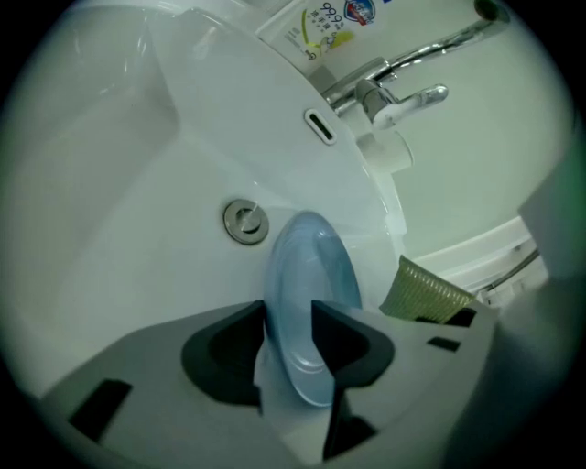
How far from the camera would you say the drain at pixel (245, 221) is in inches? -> 6.8
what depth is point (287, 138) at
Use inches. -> 6.1
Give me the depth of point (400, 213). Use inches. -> 15.0
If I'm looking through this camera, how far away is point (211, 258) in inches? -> 5.4
